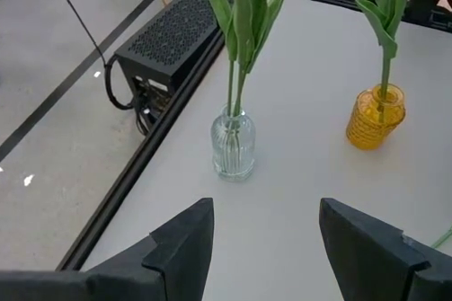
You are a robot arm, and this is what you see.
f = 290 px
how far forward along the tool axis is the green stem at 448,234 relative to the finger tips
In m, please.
For the fingertips to be even with the green stem at 448,234, the arm must advance 0.255 m.

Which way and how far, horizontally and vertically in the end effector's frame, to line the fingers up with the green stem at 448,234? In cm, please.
In the gripper's frame, pointing the fingers straight at the green stem at 448,234 calls for a shift of 27.9 cm right and 17.6 cm down.

